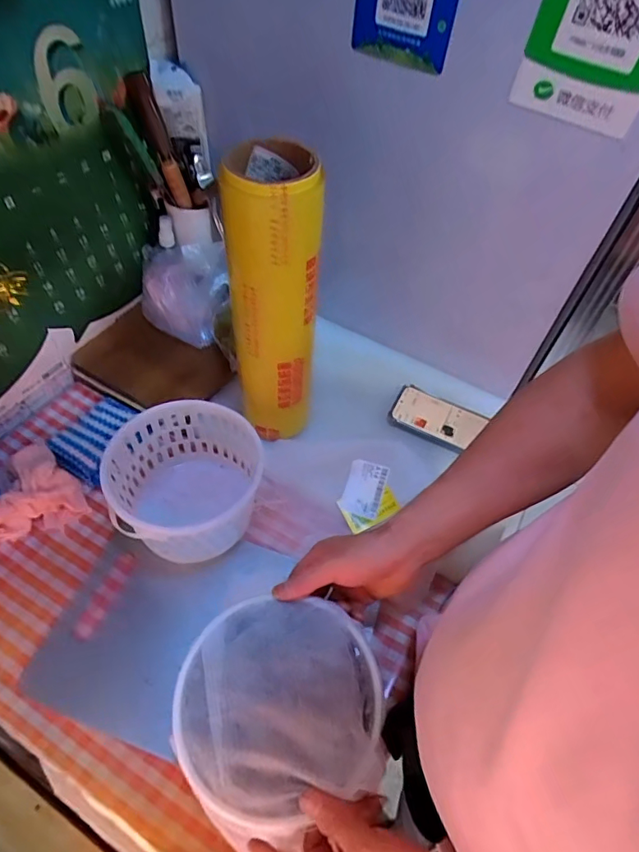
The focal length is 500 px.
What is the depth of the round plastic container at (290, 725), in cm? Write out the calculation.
Edge pixels: (281, 601), (281, 851)
True span ~ 21.1 cm
Span in pixels = 851 - 601 = 250 px
Depth = focal length * true span / span in pixels = 500 * 21.1 / 250 = 42.2 cm
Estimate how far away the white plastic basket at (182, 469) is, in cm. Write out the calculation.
Edge pixels: (186, 399), (186, 564)
True span ~ 20.0 cm
Span in pixels = 564 - 399 = 165 px
Depth = focal length * true span / span in pixels = 500 * 20.0 / 165 = 60.6 cm
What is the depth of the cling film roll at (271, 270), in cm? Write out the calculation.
Edge pixels: (273, 137), (273, 439)
True span ~ 34.0 cm
Span in pixels = 439 - 137 = 302 px
Depth = focal length * true span / span in pixels = 500 * 34.0 / 302 = 56.3 cm
